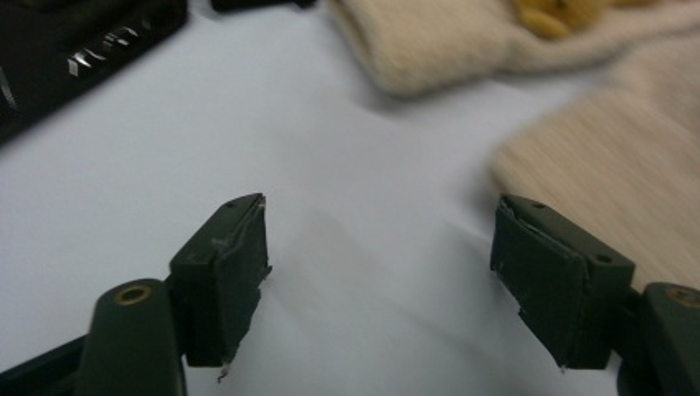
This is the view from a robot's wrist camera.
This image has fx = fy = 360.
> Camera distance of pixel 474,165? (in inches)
5.1 inches
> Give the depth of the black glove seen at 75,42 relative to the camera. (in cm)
16.7 centimeters
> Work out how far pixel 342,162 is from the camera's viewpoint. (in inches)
5.2 inches
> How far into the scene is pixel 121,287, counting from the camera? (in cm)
6.5 centimeters
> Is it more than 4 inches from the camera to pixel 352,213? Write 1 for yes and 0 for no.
1
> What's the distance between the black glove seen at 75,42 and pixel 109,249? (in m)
0.112 meters
